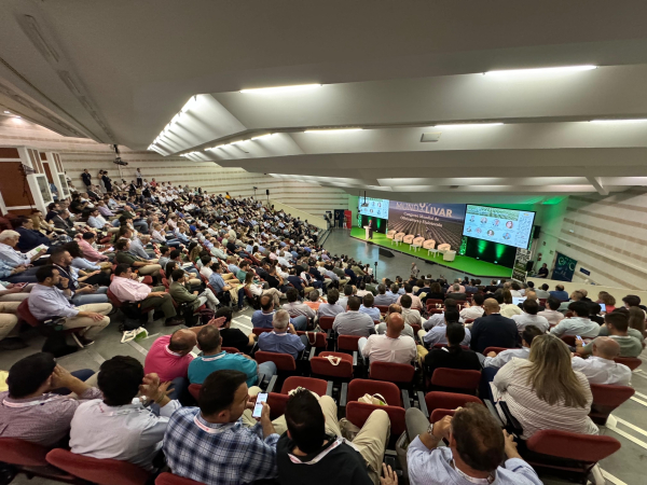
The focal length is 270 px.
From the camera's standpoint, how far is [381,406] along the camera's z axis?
2062 mm

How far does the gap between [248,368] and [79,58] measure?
10.9 feet

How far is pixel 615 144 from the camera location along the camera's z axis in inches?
178

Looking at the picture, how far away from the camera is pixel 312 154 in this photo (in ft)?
20.2

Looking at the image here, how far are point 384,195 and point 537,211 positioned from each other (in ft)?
27.5

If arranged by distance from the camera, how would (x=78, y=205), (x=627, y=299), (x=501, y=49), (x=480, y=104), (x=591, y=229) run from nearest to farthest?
(x=501, y=49), (x=480, y=104), (x=627, y=299), (x=78, y=205), (x=591, y=229)

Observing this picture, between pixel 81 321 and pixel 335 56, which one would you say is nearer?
pixel 335 56

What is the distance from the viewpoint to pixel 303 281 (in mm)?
8516

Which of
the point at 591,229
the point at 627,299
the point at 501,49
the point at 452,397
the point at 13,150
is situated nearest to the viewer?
the point at 501,49

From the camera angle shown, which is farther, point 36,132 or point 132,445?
point 36,132

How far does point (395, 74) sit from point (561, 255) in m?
15.1

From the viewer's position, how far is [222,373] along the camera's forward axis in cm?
153

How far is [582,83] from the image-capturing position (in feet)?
9.66

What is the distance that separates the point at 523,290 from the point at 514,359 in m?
6.42

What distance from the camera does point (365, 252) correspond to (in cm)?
2005

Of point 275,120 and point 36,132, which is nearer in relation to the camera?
point 275,120

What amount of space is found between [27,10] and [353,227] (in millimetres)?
27649

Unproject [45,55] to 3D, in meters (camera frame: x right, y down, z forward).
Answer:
(-2.60, -1.75, 2.49)

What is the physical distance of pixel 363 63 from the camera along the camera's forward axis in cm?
215

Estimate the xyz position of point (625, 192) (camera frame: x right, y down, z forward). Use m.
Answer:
(10.76, -1.78, 9.44)

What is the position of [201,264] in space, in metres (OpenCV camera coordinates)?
(-2.96, 0.54, 6.42)

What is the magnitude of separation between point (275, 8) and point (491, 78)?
2.79 m

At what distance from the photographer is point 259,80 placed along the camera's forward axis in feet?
8.25
